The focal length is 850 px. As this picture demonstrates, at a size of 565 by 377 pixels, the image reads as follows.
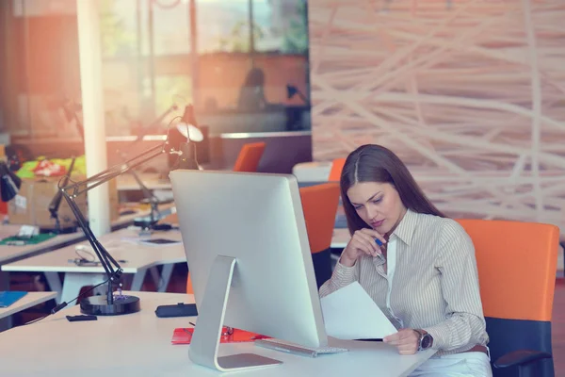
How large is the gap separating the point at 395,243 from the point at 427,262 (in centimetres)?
14

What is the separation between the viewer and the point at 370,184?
7.85 ft

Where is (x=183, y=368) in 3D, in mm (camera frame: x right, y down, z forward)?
(-235, 427, 2014)

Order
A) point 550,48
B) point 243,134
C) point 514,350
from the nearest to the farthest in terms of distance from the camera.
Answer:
point 514,350 < point 550,48 < point 243,134

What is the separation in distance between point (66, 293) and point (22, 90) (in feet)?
18.6

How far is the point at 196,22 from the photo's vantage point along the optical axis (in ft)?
27.9

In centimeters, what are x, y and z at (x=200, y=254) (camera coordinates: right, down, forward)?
(-20, 16, 208)

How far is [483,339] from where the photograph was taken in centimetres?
227

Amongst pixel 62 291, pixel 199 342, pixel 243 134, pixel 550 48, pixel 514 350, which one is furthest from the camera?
pixel 243 134

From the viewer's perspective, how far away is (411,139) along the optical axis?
650cm

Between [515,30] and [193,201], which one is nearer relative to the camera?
[193,201]

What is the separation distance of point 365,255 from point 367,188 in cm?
25

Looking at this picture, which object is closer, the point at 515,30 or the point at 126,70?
the point at 515,30

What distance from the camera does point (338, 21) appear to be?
6.54 meters

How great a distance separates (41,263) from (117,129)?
196 inches

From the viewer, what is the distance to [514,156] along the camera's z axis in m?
6.36

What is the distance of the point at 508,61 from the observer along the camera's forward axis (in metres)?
6.29

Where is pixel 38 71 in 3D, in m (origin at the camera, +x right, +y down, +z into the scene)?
(-2.51, -1.20, 8.74)

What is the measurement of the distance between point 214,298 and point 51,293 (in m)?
1.26

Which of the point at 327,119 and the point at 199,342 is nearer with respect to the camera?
the point at 199,342

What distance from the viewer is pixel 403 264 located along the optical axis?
7.91 ft

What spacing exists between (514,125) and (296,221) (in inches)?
192

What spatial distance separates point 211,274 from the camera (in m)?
2.01
